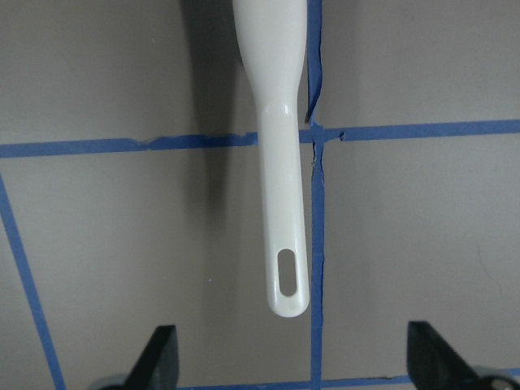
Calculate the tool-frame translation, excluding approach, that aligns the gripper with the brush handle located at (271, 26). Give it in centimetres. Go 0.7 cm to the left and 13.9 cm up.
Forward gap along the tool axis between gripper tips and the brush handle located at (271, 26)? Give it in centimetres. Around 4.3 cm to go.
